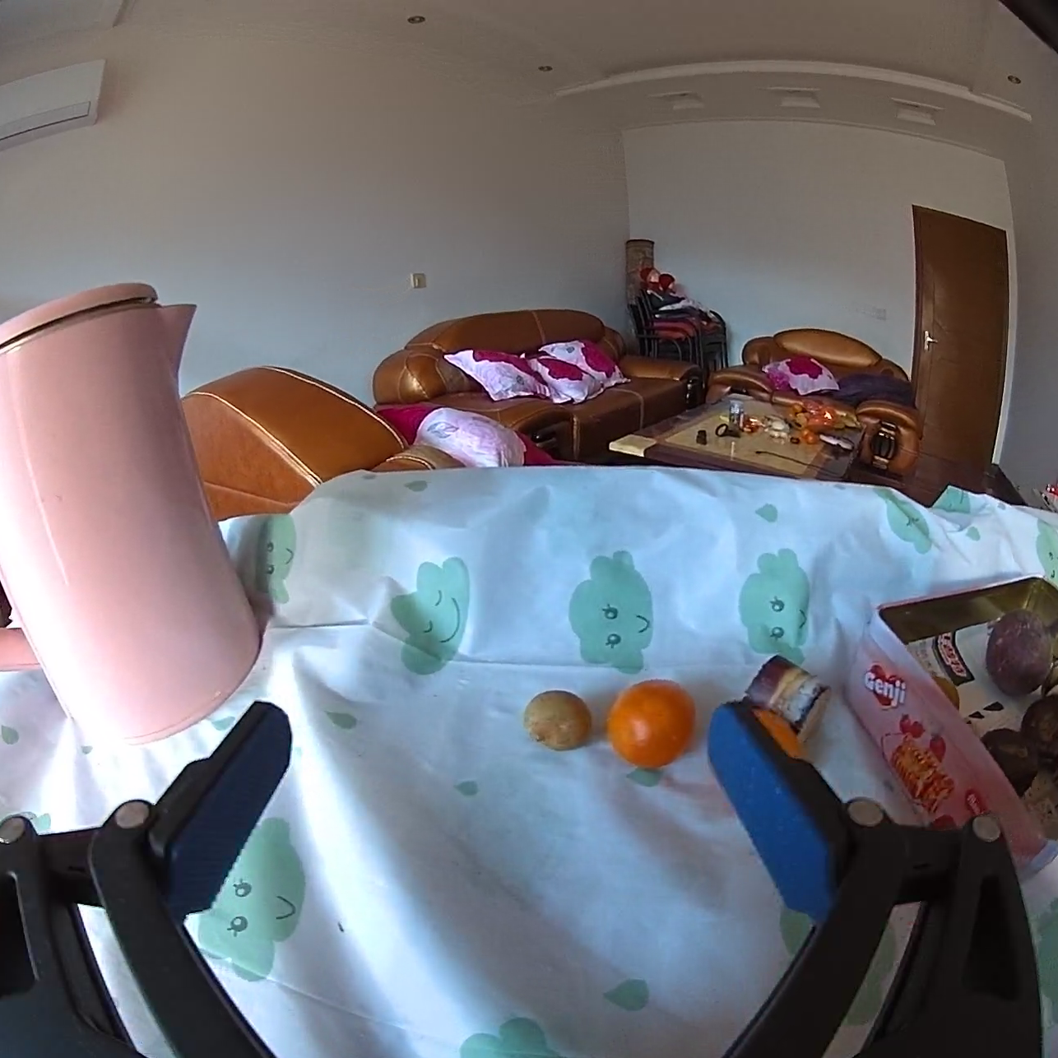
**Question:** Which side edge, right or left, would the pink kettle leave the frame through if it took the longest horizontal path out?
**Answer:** right

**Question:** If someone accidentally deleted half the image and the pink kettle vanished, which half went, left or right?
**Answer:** left

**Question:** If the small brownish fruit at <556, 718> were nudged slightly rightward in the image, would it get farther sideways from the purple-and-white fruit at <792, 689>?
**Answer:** no

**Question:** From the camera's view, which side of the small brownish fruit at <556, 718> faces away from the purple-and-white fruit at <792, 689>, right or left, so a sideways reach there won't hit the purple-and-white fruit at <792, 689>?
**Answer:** left

